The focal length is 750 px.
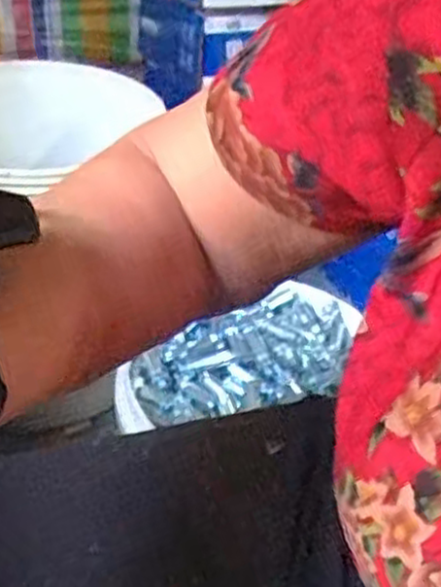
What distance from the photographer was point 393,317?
0.980ft

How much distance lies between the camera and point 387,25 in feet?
0.775

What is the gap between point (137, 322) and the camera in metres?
0.289

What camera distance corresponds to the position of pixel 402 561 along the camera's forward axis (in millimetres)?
257

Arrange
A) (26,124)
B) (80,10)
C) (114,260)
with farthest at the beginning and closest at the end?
(80,10), (26,124), (114,260)

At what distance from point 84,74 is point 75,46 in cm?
40.2

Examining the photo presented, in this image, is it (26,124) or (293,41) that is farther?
(26,124)

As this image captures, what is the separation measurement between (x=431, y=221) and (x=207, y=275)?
96mm

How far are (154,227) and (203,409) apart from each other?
1.346 feet

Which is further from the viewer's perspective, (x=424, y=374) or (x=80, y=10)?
(x=80, y=10)

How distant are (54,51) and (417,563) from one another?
1.245m

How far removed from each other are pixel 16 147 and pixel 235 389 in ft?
1.538

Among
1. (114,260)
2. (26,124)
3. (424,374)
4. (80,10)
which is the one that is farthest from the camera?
(80,10)

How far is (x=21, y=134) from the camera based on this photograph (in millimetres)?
947

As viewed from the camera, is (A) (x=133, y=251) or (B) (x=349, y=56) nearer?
(B) (x=349, y=56)

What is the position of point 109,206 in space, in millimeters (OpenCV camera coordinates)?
(-42, -33, 285)

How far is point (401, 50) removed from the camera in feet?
0.769

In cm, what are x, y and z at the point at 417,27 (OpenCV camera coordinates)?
(6.2, -8.3, 23.0)

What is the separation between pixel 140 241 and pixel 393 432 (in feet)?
0.373

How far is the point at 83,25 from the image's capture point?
51.09 inches

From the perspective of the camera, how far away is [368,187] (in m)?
0.266

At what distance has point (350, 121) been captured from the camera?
25.3cm

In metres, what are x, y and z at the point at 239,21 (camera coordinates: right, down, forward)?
(0.027, -0.387, 1.043)
